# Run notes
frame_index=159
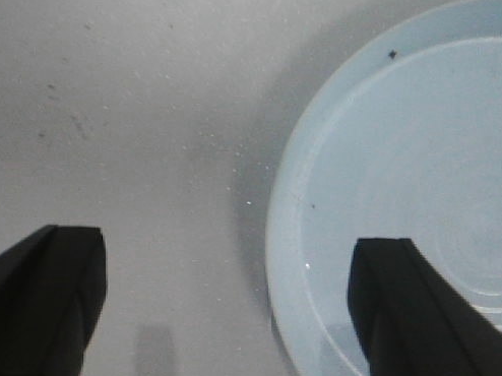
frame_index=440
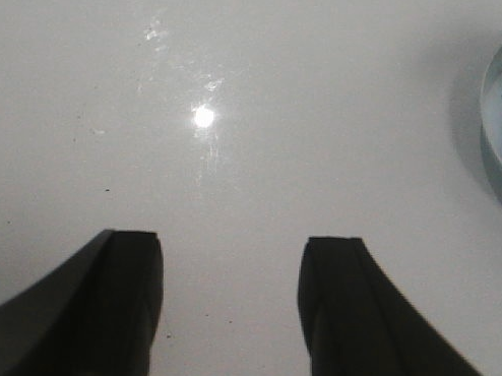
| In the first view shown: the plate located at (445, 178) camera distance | 206 mm |
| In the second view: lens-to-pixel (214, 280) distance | 336 mm |
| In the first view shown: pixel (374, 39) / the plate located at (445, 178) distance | 64 mm |
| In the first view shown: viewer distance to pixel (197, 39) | 201 mm |
